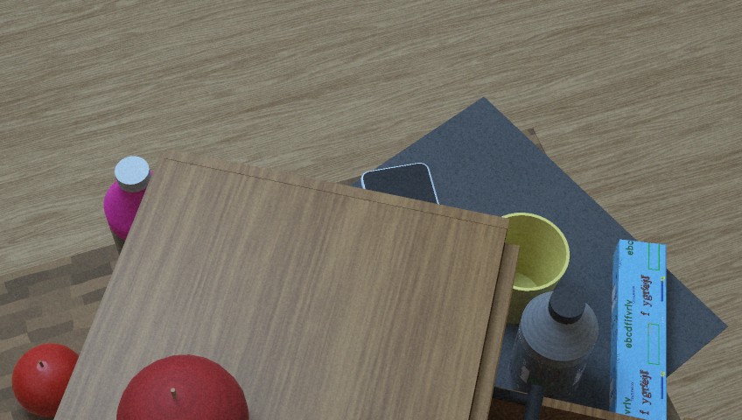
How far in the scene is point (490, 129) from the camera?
1.261 metres

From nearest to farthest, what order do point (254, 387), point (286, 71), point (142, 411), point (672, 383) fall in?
point (142, 411)
point (254, 387)
point (672, 383)
point (286, 71)

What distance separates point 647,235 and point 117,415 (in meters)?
1.555

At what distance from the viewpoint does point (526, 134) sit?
126.1 centimetres

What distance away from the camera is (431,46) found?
2313 millimetres

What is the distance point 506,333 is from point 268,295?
1.363 ft

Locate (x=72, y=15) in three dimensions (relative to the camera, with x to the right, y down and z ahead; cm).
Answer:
(-60.0, -39.1, 234.4)

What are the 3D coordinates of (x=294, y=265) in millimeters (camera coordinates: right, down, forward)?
(-52, 37, 786)

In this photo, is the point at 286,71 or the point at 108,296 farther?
the point at 286,71

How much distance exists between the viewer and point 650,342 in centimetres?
109.2

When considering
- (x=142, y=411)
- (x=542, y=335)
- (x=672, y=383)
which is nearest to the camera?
(x=142, y=411)

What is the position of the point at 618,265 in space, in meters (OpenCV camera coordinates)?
(0.241, 0.054, 1.140)

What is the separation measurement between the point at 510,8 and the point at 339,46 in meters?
0.360

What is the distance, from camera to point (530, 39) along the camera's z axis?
7.630 feet

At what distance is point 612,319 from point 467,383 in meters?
0.427

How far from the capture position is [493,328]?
0.775 meters

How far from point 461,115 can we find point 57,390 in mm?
515

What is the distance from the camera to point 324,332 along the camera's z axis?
0.760 m

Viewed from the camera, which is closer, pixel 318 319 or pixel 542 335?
pixel 318 319

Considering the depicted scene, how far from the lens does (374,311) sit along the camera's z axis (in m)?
0.768

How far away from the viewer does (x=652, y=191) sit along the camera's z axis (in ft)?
7.021

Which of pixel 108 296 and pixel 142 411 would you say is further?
pixel 108 296

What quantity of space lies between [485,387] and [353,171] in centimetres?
141.9
